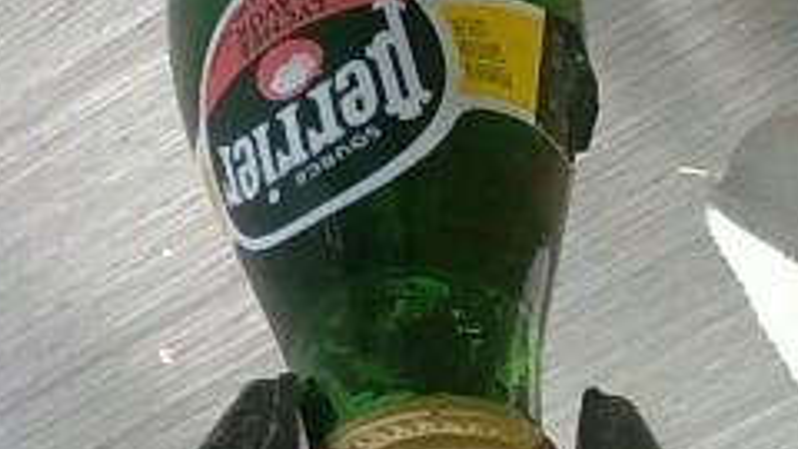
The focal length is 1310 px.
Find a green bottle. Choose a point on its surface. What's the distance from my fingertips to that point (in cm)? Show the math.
Where the fingertips would meet: at (433, 415), depth: about 14.9 cm
Green bottle: at (380, 78), depth: about 15.9 cm
Ahead = object depth - fingertip depth = 15.9 - 14.9 = 1.0 cm
Right of the fingertips: about -0.7 cm
Down from the fingertips: about -4.0 cm
Total distance = sqrt(ahead^2 + right^2 + down^2) = sqrt(1.0^2 + (-0.7)^2 + (-4.0)^2) = 4.2 cm
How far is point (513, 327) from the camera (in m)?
0.15
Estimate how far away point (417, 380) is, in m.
0.14
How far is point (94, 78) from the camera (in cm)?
29.1
